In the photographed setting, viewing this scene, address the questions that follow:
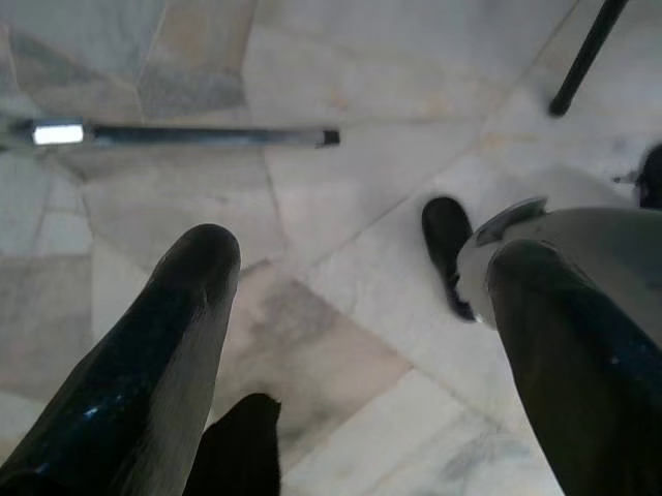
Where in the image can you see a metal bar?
(186,134)

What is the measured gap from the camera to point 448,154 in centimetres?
54.6

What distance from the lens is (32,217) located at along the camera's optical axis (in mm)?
534

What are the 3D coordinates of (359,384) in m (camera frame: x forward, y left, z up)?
(0.560, -0.035, -0.183)

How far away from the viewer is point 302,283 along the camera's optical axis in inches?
22.07

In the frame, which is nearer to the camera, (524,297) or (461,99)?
(524,297)

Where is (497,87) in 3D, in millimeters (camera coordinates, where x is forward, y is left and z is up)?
(531, -209, 208)

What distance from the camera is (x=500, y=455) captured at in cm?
56.2

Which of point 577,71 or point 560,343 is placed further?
point 577,71

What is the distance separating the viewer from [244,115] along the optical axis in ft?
1.757

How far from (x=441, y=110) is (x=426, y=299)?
248mm

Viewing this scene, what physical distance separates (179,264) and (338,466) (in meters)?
0.572

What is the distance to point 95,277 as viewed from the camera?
0.537 m

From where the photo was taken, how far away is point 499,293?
0.096m

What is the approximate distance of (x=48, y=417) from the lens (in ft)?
0.172

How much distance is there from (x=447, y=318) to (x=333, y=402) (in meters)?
0.190

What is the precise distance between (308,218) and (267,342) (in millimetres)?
176

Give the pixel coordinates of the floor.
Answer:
(341, 92)
